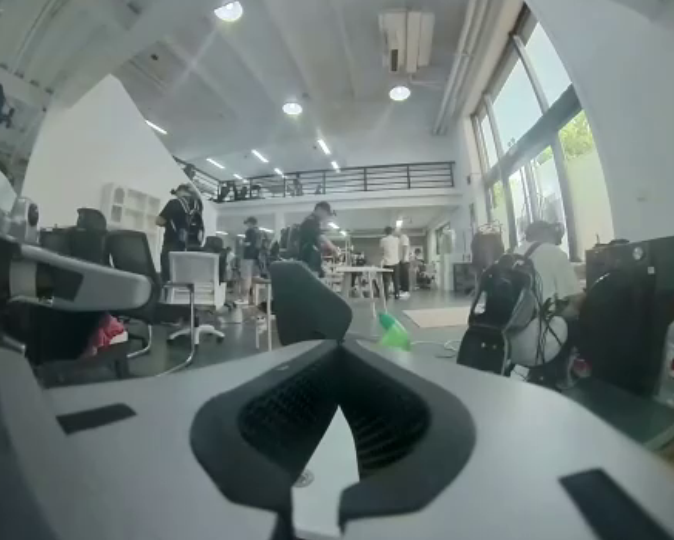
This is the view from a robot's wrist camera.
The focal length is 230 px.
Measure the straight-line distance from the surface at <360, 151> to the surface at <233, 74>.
roughly 404.9 cm
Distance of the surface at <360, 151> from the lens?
Maybe 610.9 cm.
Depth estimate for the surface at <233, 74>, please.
Looks like 426.7 cm.
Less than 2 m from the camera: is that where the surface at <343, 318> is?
Yes
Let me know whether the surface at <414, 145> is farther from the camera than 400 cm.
Yes
